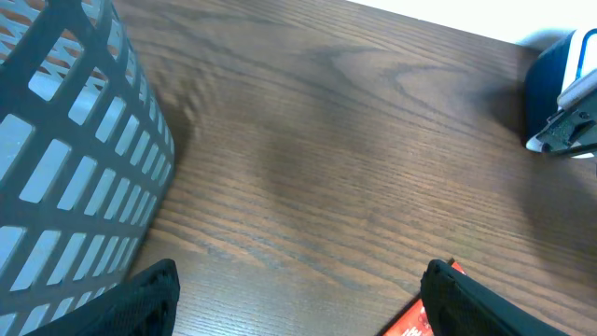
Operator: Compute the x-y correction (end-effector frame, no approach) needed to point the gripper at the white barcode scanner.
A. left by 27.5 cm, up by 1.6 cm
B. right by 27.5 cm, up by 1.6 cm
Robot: B
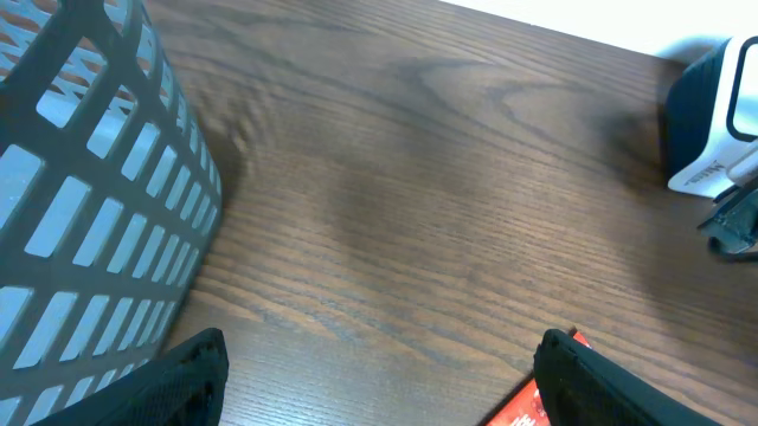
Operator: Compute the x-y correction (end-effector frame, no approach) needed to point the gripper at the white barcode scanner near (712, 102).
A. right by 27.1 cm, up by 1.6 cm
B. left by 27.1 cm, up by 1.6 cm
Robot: A
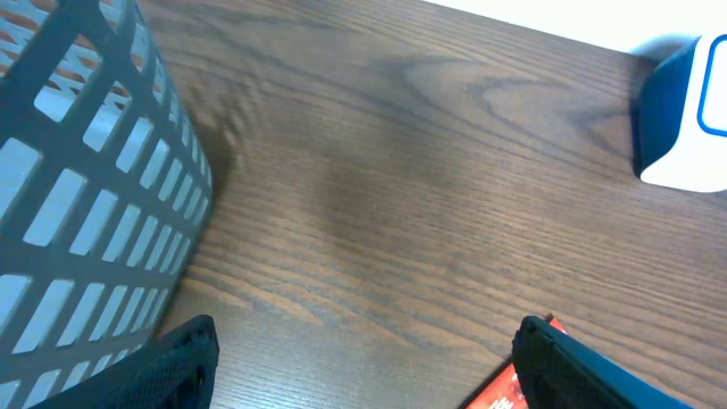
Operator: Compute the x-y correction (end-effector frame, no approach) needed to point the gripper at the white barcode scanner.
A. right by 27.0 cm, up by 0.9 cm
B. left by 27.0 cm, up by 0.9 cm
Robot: A
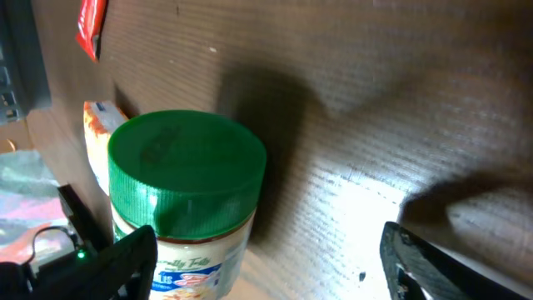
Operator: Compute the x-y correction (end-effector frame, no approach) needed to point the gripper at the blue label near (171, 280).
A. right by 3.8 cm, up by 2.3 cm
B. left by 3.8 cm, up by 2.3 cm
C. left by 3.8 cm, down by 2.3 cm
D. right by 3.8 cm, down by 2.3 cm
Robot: C
